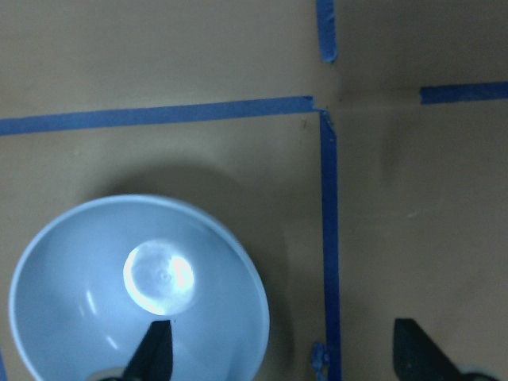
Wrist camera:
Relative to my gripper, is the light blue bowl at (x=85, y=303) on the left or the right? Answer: Left.
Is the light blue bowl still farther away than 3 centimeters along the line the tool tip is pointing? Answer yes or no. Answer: Yes.
